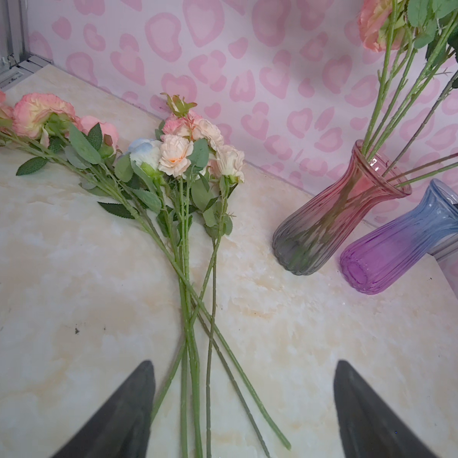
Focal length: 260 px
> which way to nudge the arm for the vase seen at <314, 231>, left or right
Right.
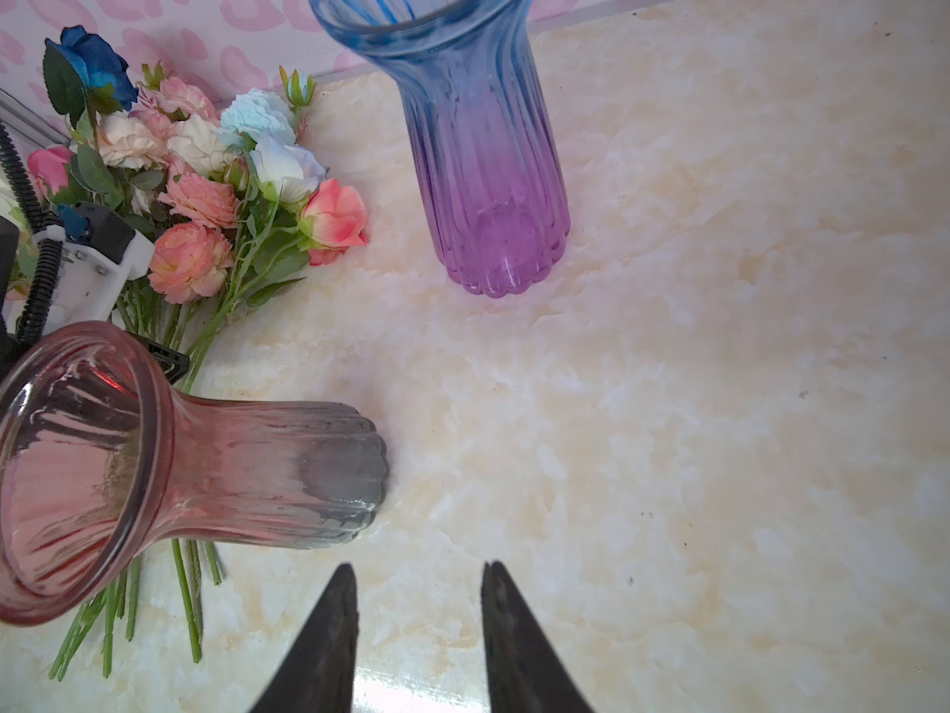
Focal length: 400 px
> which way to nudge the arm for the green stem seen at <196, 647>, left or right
Left.
